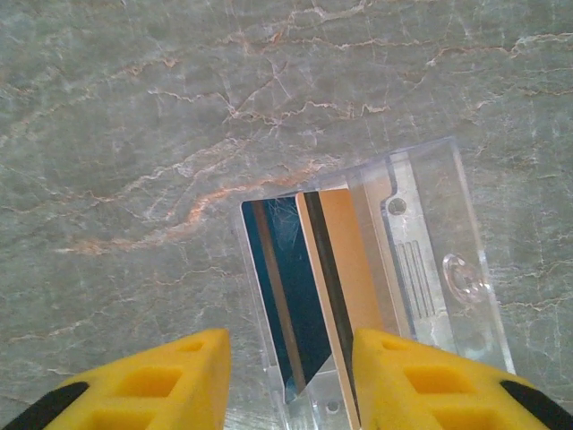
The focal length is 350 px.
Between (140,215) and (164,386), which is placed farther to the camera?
(140,215)

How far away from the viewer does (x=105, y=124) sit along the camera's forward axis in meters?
0.227

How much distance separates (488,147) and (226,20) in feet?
0.587

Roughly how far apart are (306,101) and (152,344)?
18.1 centimetres

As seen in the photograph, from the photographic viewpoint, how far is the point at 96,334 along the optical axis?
0.741 ft

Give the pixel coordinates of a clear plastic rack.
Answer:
(430, 270)

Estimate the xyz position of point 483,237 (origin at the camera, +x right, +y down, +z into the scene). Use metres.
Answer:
(0.114, 0.015, 0.205)

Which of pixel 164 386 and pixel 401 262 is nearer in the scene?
pixel 164 386

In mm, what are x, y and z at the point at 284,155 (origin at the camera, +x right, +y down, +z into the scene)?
(-4, -35, 216)

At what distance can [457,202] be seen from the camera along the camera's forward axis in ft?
0.678

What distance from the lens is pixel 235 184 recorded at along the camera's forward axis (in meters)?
0.219

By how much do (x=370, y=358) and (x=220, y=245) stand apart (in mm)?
156

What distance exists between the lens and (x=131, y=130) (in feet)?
0.738

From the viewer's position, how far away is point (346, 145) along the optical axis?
0.213m

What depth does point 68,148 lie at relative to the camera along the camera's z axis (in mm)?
229

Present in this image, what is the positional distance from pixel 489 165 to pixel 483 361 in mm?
116

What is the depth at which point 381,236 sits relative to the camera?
0.210 metres
